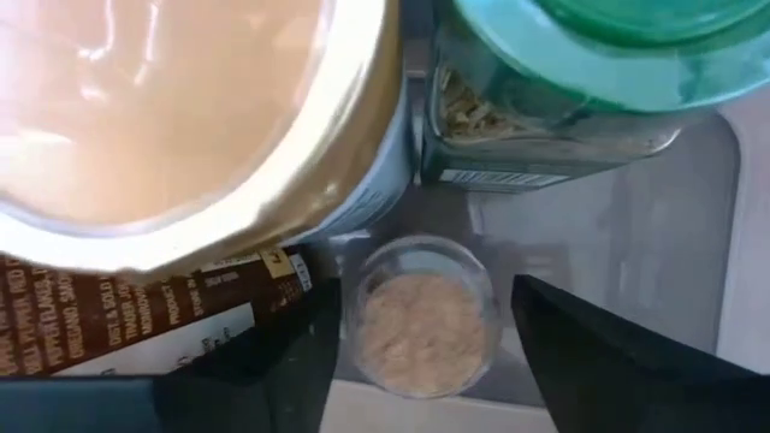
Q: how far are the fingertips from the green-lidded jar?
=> Around 8.0 centimeters.
